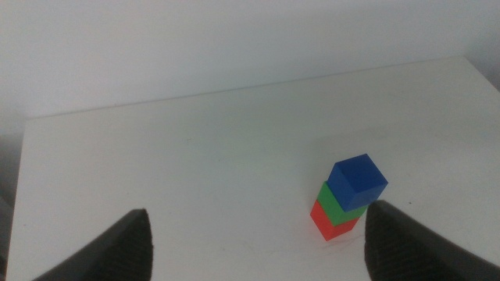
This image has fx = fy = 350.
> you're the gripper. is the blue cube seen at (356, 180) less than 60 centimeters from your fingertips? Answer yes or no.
Yes.
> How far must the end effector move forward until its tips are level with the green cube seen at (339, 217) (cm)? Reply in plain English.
The green cube seen at (339, 217) lies ahead of the gripper tips, along the gripper axis, by 31.4 centimeters.
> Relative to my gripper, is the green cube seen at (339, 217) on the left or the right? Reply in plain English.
For alignment with the green cube seen at (339, 217), the direction of travel is right.
